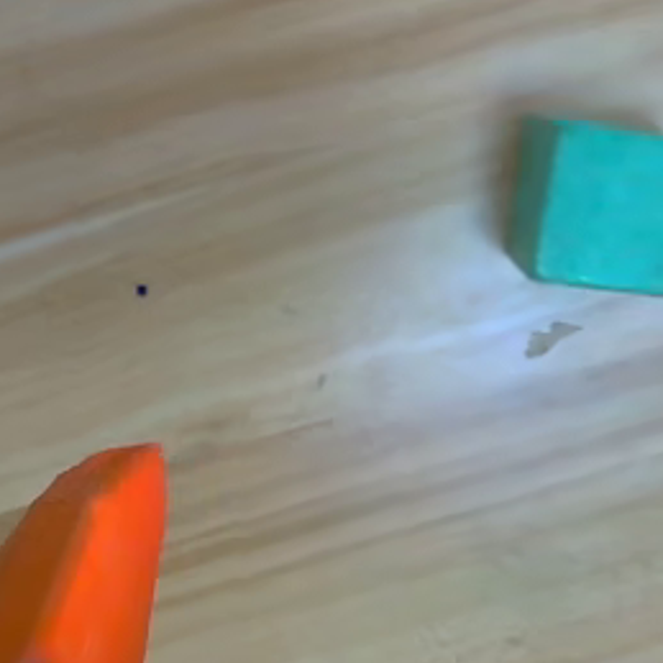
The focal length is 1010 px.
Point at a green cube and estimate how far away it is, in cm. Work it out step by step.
Position in the image: (607, 203)
Edge pixels: (594, 286), (612, 123)
Size in the image = √((612 - 594)² + (286 - 123)²) = 164 px
Physical size ≈ 4.1 cm
Distance from the camera = focal length · physical size / size in the image = 1010 · 4.1 / 164 = 25.2 cm
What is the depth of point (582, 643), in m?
0.345
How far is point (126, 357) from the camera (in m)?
0.301
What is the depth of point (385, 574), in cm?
33.1
